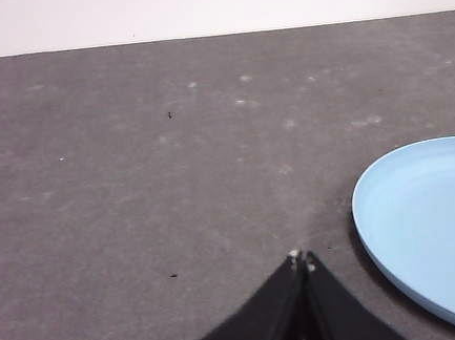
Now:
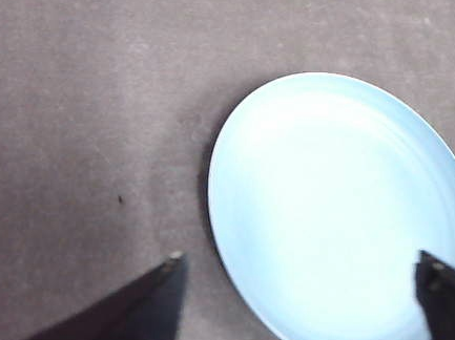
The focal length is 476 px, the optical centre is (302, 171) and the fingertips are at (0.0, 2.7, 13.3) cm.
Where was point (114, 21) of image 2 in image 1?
[265, 161]
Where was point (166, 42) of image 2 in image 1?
[304, 164]
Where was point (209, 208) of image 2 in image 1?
[365, 248]
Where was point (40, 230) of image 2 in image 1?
[230, 285]
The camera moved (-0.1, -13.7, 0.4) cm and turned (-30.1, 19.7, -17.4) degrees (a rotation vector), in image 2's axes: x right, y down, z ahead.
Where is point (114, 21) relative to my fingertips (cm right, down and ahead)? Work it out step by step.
In image 1: (265, 161)
Lens distortion: small
Corrected for the turn = (265, 161) rotated by (30.1, -19.7, 17.4) degrees = (115, -179)
Parallax in y = -179 - 21 = -200 px
Pixels from centre = -179 - 171 = -350 px
Depth = (focal length * move down - pixels from centre * move ahead) / parallax = (476 * (-13.7) - (-350) * 0.4) / (-200) = (-6521.2 - (-140)) / (-200) = -6381.2 / (-200) = 31.9 cm
Right of the camera = (x - centre x) * depth / focal length = (114 - 302) * 31.9 / 476 = -12.6 cm
Down from the camera = (y - centre y) * depth / focal length = (21 - 171) * 31.9 / 476 = -10.1 cm
Offset = (right, down, depth) - fingertips = (-12.6, -10.1, 31.9) - (0.0, 2.7, 13.3) = (-12.6, -12.8, 18.6) cm
Between the fingers? no
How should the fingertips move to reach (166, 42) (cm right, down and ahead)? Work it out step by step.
In image 1: (304, 164)
Lens distortion: small
Corrected for the turn = (304, 164) rotated by (30.1, -19.7, 17.4) degrees = (166, -151)
Parallax in y = -151 - 42 = -193 px
Pixels from centre = -151 - 171 = -322 px
Depth = (focal length * move down - pixels from centre * move ahead) / parallax = (476 * (-13.7) - (-322) * 0.4) / (-193) = (-6521.2 - (-128.8)) / (-193) = -6392.4 / (-193) = 33.1 cm
Right of the camera = (x - centre x) * depth / focal length = (166 - 302) * 33.1 / 476 = -9.5 cm
Down from the camera = (y - centre y) * depth / focal length = (42 - 171) * 33.1 / 476 = -9.0 cm
Offset = (right, down, depth) - fingertips = (-9.5, -9.0, 33.1) - (0.0, 2.7, 13.3) = (-9.5, -11.7, 19.8) cm
Between the fingers? no
